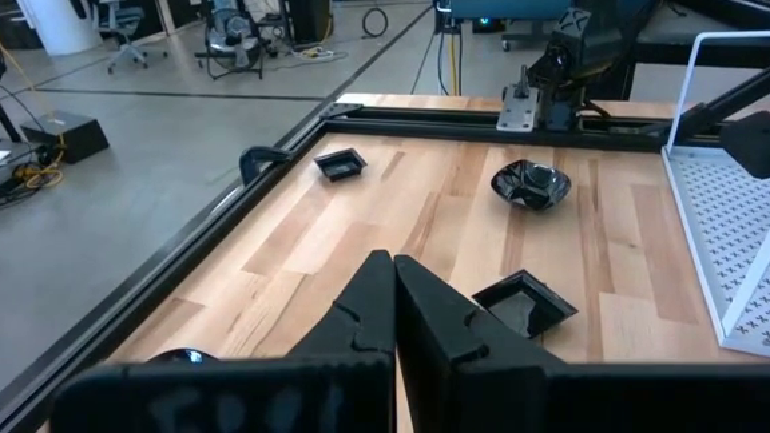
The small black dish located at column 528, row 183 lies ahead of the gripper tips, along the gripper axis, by 0.380 m.
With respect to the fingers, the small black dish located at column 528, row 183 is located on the right.
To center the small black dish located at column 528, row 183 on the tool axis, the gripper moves 0.186 m right and 0.102 m down.
